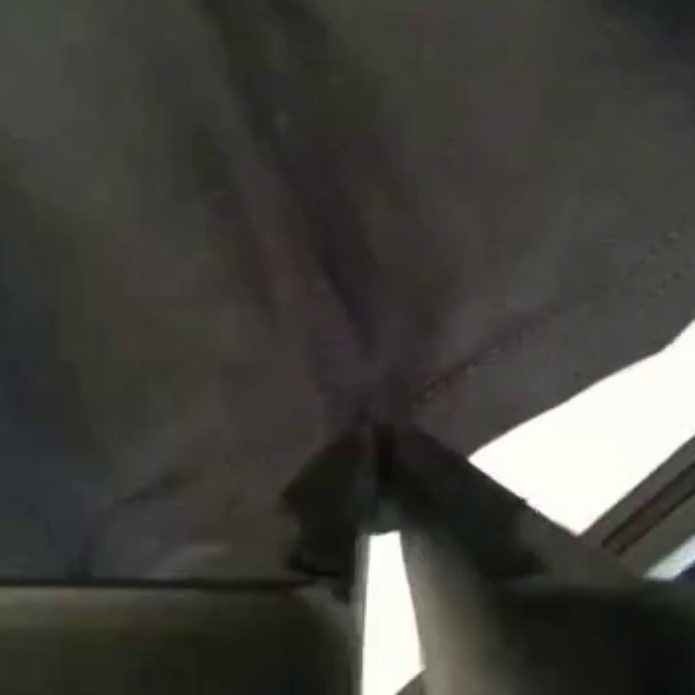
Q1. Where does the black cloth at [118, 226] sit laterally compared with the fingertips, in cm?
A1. Compared with the fingertips, the black cloth sits off to the side by 4.4 cm left.

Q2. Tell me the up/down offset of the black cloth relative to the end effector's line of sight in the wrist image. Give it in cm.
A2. The up/down offset of the black cloth from the tool axis, in the gripper's own frame, is 3.6 cm up.

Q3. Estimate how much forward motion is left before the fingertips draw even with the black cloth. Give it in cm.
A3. For the fingertips to be even with the black cloth, the arm must advance 1.2 cm.

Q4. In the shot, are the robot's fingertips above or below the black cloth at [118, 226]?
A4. The robot's fingertips appear below the black cloth at [118, 226] in the shot.

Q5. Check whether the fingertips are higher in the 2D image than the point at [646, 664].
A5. Yes.

